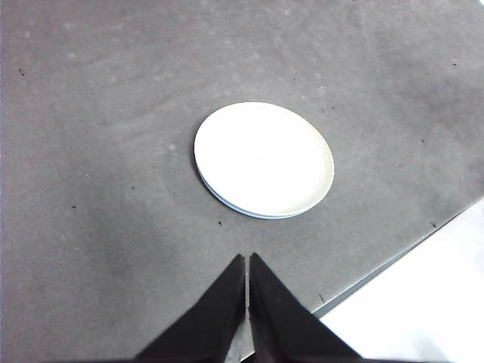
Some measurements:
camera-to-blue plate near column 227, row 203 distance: 46.5 centimetres
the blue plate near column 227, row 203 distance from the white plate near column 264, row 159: 9.4 centimetres
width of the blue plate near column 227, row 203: 20.8 centimetres
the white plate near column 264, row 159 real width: 20.8 centimetres
